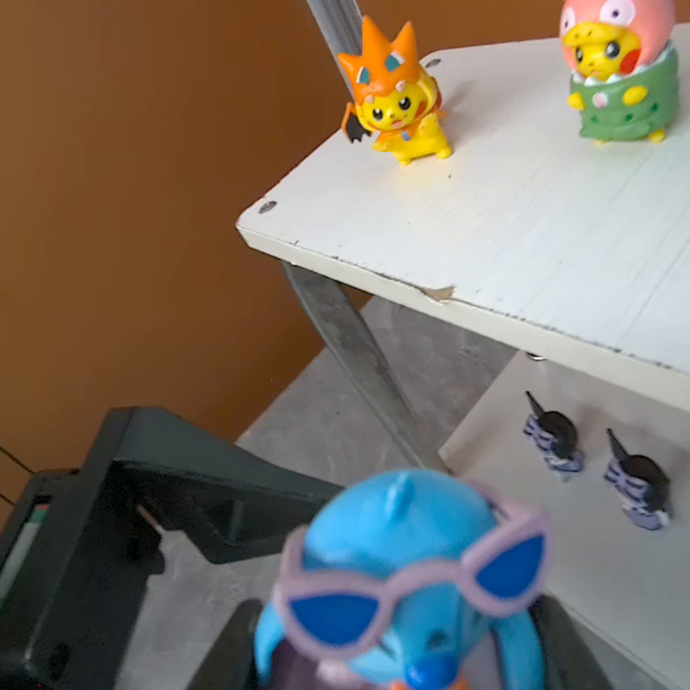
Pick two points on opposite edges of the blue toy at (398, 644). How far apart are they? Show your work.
Real size ≈ 3.8 cm
Edges: (256, 640), (541, 649)
Size in pixels = √((541 - 256)² + (649 - 640)²) = 285 px
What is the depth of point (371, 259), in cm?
26.4
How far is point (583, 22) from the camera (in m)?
0.21
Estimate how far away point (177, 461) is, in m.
0.17
